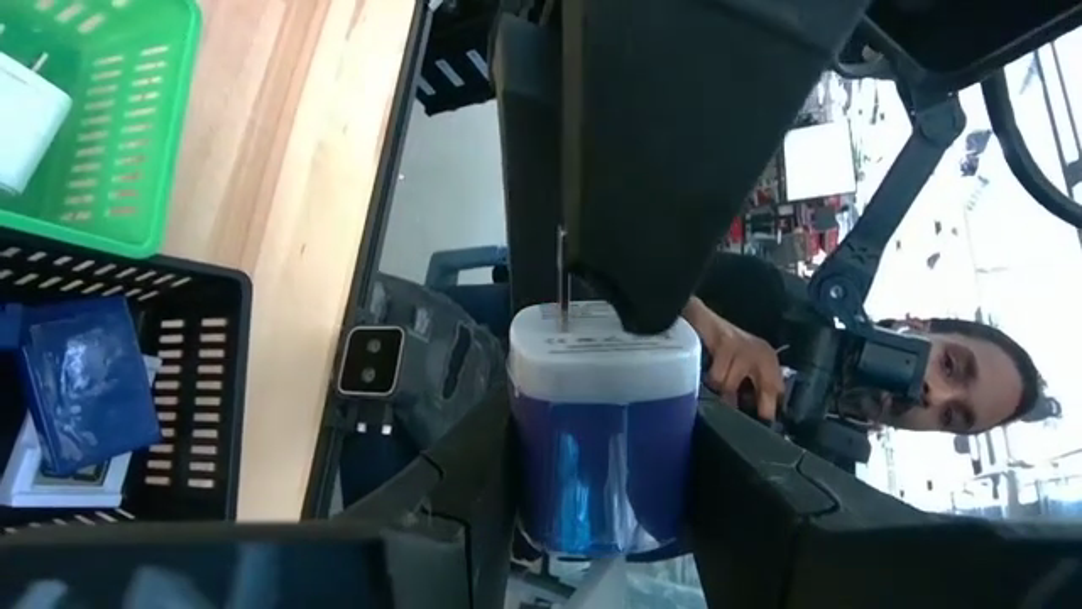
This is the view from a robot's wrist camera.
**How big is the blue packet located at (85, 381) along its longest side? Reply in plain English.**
The longest visible dimension of the blue packet located at (85, 381) is 0.062 m.

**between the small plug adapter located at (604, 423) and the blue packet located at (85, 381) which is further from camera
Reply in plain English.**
Of the small plug adapter located at (604, 423) and the blue packet located at (85, 381), the one sitting further away is the blue packet.

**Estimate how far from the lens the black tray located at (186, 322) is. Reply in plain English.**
In camera coordinates, the black tray located at (186, 322) has a depth of 0.242 m.

